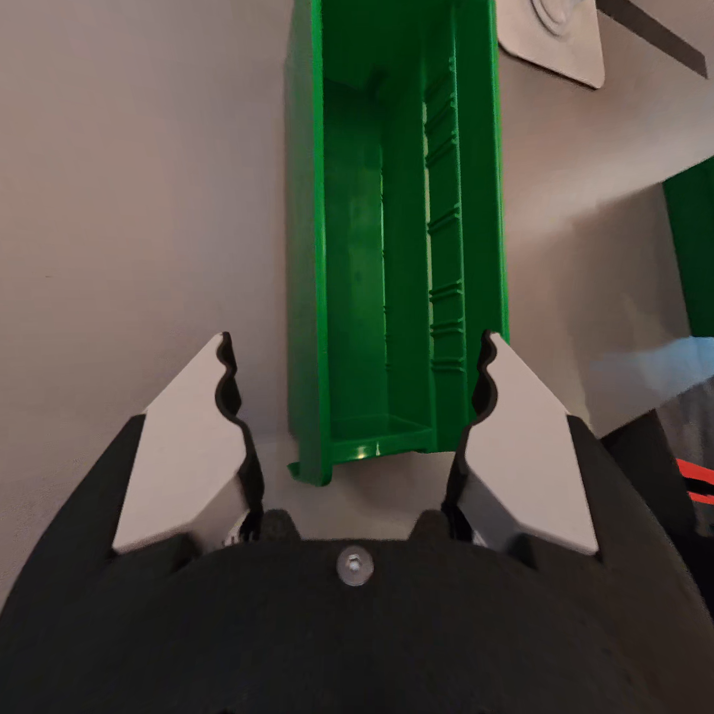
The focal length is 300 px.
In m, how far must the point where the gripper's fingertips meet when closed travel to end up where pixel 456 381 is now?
0.076

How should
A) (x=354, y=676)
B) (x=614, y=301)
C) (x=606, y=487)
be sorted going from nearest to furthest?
1. (x=354, y=676)
2. (x=606, y=487)
3. (x=614, y=301)

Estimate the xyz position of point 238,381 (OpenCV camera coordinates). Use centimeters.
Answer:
(-7.7, 1.6, 19.3)

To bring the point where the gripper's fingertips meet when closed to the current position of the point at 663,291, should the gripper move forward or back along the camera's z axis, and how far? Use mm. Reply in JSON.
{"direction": "forward", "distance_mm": 316}

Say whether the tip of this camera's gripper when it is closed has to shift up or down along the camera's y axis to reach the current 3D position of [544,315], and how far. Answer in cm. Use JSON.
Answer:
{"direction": "up", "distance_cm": 3.1}

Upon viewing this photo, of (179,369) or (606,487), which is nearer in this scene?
(606,487)

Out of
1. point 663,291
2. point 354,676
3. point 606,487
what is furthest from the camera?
point 663,291

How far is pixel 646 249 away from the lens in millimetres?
450

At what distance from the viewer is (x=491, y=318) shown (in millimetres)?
165

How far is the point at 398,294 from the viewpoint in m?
0.227

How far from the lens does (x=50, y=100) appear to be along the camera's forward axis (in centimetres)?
16.0

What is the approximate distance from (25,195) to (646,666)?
26.9cm

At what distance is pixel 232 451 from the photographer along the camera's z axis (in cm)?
7.3

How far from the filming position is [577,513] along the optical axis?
0.060 m

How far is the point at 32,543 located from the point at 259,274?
0.184 m

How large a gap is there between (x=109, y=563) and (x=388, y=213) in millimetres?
249

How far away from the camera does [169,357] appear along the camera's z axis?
17.7cm

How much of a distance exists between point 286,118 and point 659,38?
0.730 m

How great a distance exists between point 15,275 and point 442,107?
0.847 feet

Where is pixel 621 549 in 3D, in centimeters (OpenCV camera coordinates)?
(4.8, 3.5, 5.5)

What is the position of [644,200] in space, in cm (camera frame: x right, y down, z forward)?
(43.6, -23.7, 45.4)

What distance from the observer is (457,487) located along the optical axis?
2.90 inches

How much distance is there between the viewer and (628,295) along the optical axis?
1.375ft

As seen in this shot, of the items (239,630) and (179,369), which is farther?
(179,369)

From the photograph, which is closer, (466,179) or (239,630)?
(239,630)

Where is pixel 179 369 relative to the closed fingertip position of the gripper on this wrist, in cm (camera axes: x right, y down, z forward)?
(-10.6, 2.3, 2.8)

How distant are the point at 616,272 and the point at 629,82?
30.5 centimetres
